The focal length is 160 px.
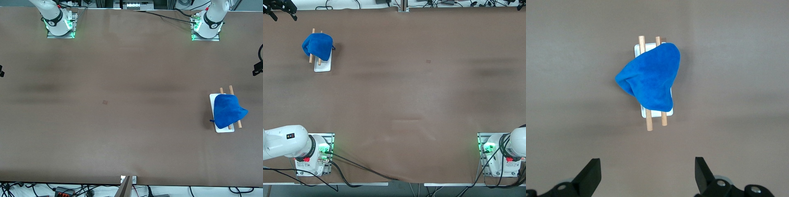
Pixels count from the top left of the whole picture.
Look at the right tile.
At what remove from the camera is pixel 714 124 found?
0.56 metres

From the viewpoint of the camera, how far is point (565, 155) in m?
0.57

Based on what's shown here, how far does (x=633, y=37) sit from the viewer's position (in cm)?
50.5

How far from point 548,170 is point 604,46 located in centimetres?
49.2

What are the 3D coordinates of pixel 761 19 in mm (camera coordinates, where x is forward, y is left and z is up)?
(501, -325, 258)

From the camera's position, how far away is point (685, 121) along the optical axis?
0.55 metres

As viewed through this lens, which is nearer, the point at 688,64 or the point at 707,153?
the point at 688,64

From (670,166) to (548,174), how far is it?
0.45 metres

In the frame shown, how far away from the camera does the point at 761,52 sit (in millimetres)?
518

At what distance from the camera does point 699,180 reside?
0.441 feet

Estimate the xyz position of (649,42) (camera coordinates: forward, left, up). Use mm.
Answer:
(508, 30, 185)

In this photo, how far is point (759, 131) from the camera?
0.56 meters

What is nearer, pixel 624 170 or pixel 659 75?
pixel 659 75

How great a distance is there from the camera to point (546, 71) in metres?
0.52

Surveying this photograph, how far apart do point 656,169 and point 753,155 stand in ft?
1.17

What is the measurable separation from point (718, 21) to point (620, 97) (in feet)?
1.31
